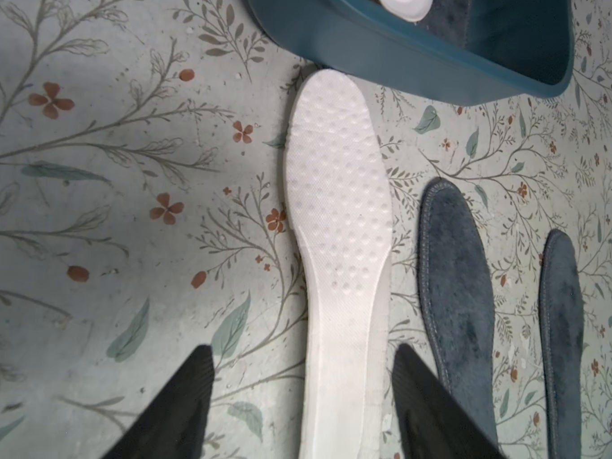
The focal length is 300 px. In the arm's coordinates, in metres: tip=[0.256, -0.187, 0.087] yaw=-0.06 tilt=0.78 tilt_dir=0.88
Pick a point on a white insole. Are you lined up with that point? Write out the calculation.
White insole: at (341, 223)
Spot straight below the gripper: (233, 312)
Offset right in the image ≈ 0.064 m
Offset up in the image ≈ 0.043 m
Image right, in the arm's axes = (cos(yaw), sin(yaw)) = (cos(-0.06), sin(-0.06)) = (0.998, -0.060)
Image up, in the arm's axes = (-sin(yaw), cos(yaw)) = (0.060, 0.998)
Move = offset right * image right + offset up * image up = 0.064 * (0.998, -0.060) + 0.043 * (0.060, 0.998) = (0.066, 0.039) m
New position = tip + move = (0.256, -0.187) + (0.066, 0.039) = (0.322, -0.148) m
Length of the move = sqrt(0.066^2 + 0.039^2) = 0.077 m
Lined up (within 0.02 m)? 0.077 >= 0.02, so no
